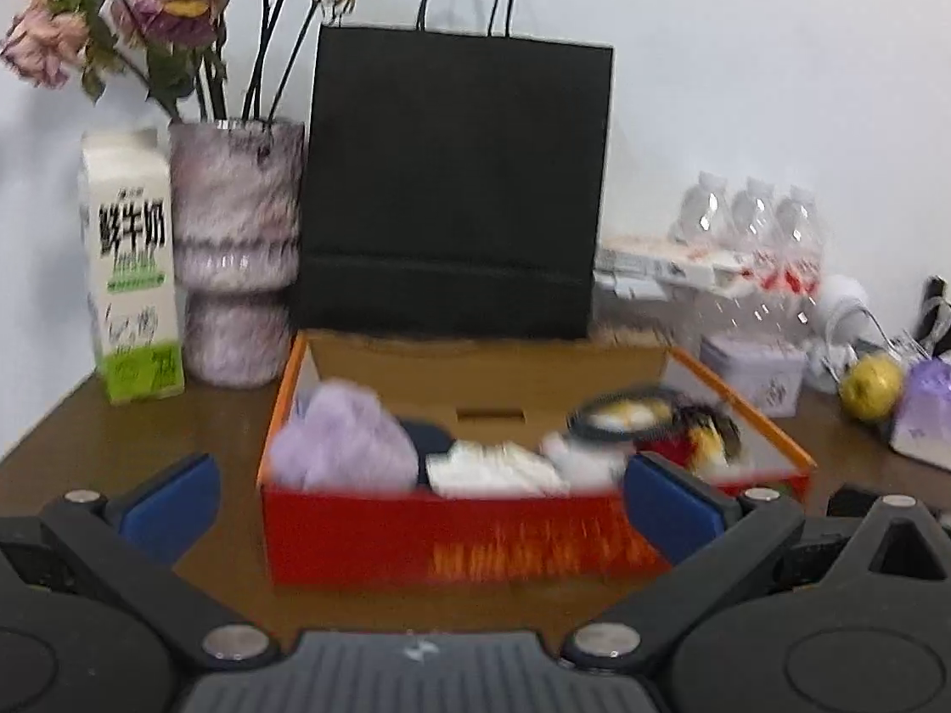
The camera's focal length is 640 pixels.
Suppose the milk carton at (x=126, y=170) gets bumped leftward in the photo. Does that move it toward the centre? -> No
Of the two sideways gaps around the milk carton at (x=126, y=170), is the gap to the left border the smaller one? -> Yes
